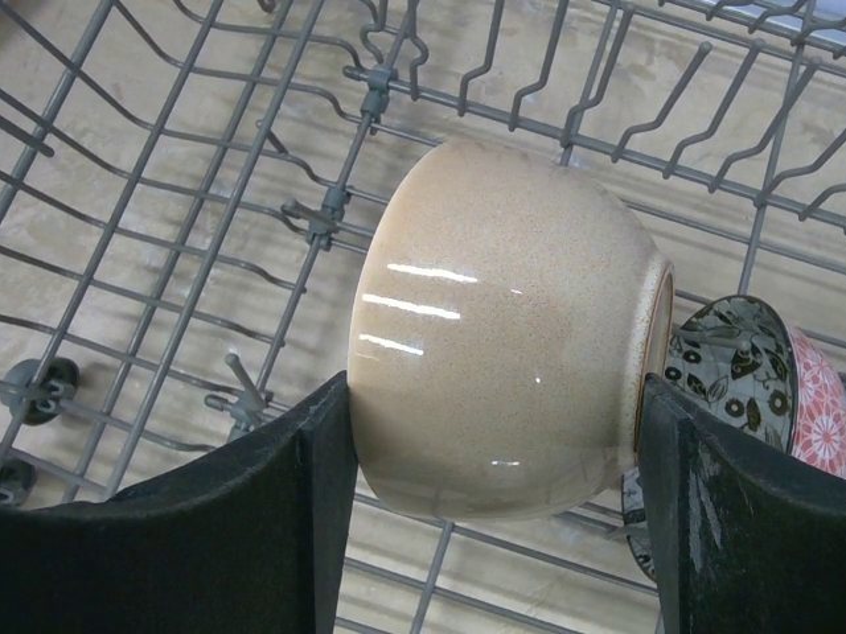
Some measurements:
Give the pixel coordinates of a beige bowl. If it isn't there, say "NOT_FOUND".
(502, 330)

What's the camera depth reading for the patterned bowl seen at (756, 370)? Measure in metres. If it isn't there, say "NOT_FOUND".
0.261

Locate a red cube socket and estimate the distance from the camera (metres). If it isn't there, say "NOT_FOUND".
NOT_FOUND

